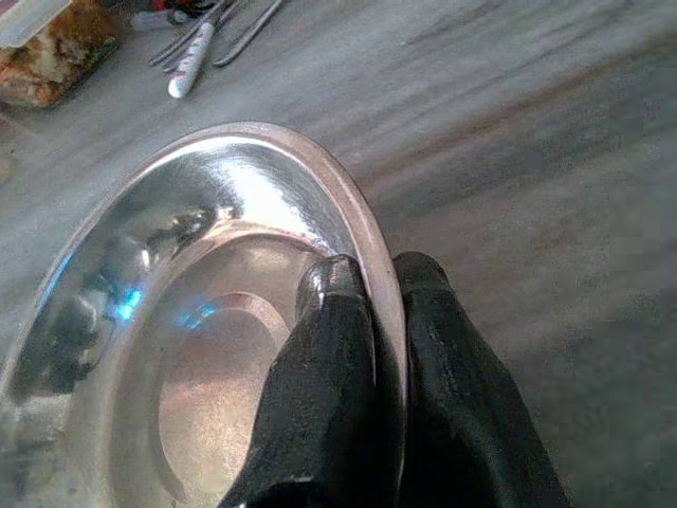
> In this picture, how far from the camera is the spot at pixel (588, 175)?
10.9 centimeters.
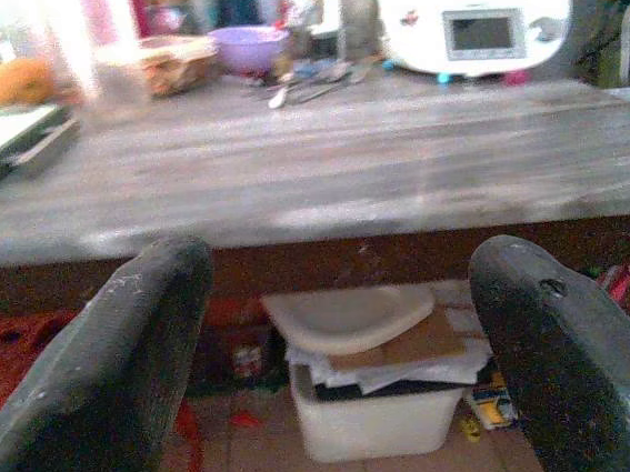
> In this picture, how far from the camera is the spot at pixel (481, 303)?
9.7 centimeters.
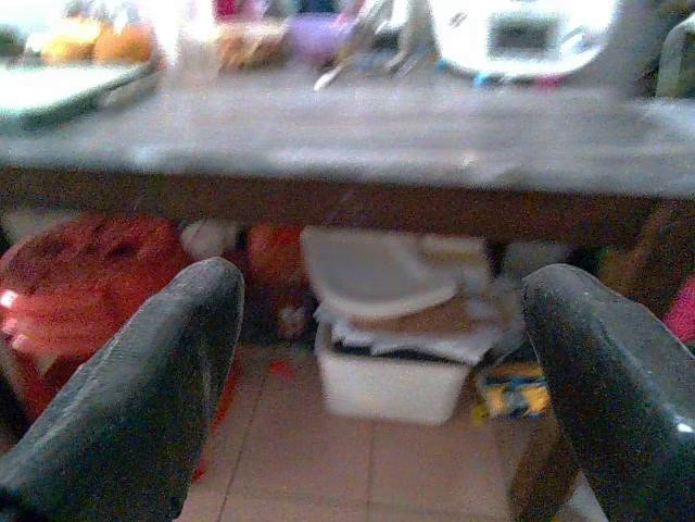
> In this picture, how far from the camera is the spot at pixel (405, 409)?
91.7 centimeters.
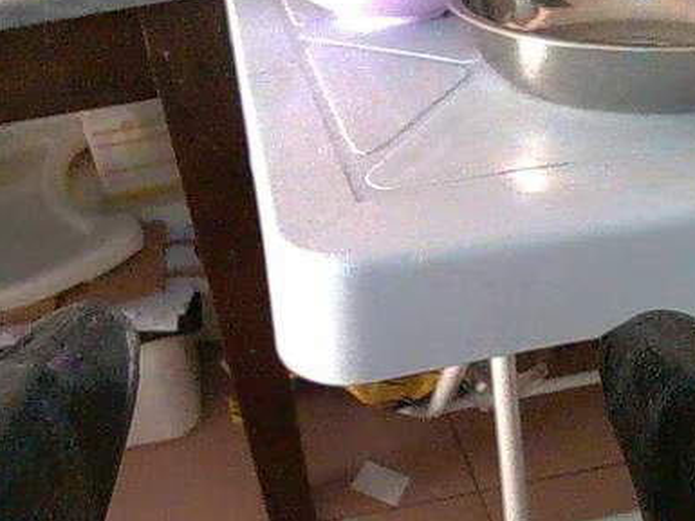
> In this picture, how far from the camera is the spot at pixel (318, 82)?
29.9 centimeters.
